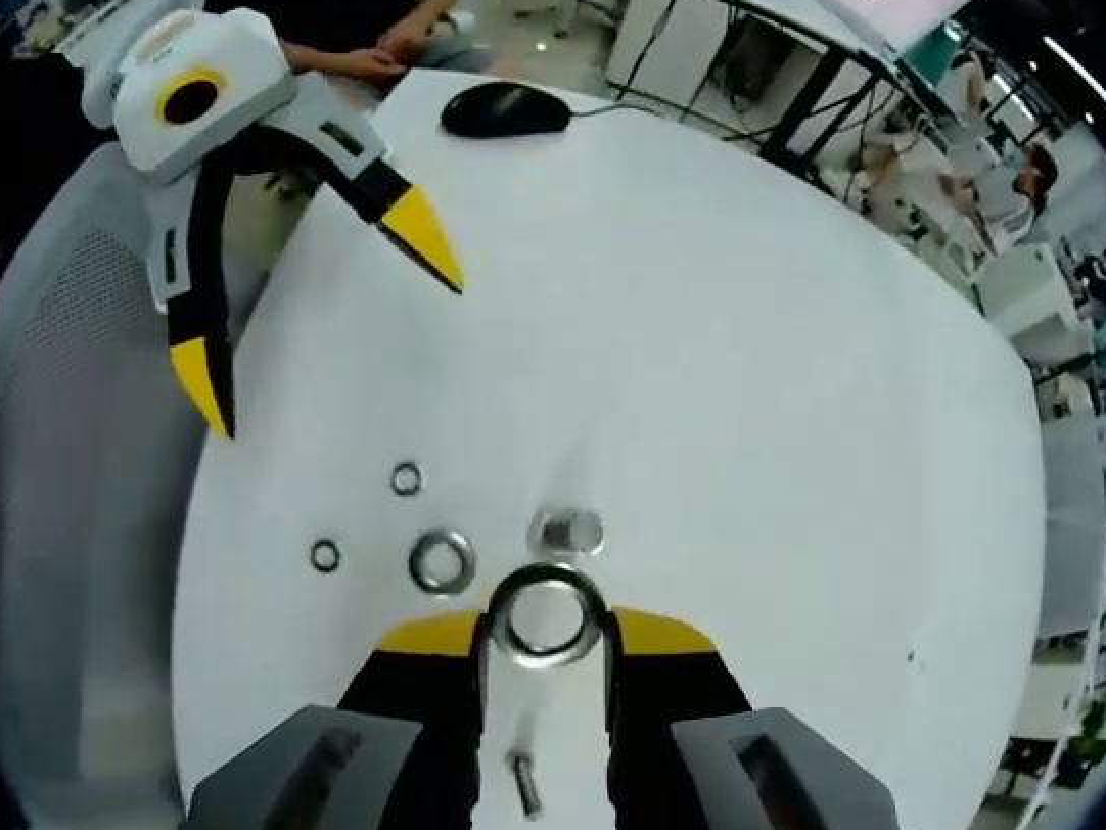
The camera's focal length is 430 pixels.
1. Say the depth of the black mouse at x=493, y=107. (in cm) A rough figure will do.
29 cm.
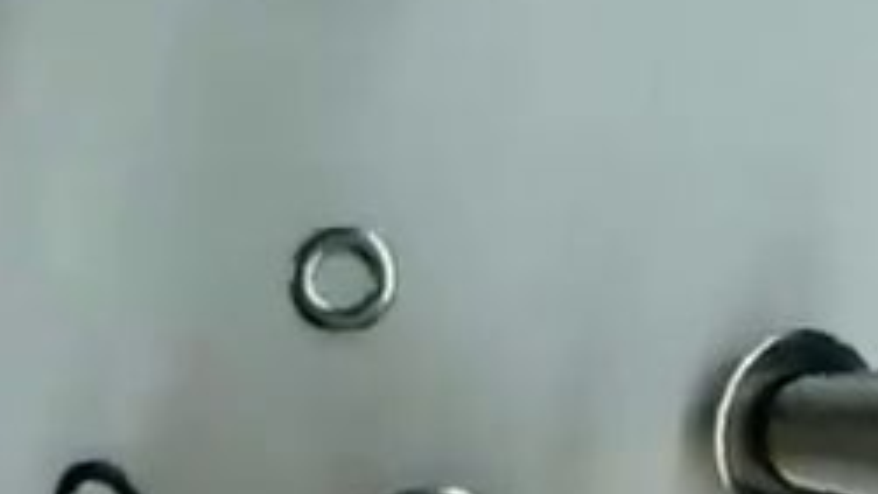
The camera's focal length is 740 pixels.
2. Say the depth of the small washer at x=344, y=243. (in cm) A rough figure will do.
14 cm.
